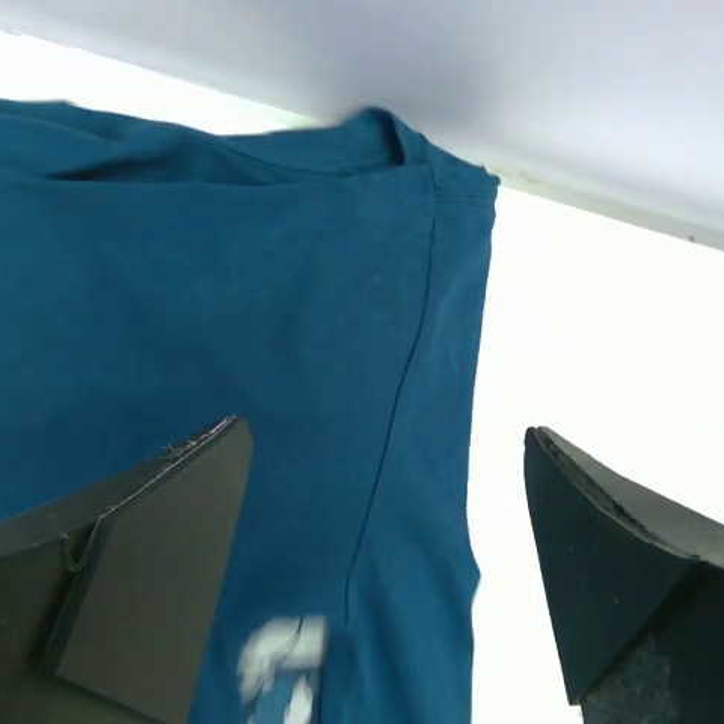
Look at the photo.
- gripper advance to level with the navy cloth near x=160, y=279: 10.0 centimeters
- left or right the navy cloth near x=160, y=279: left
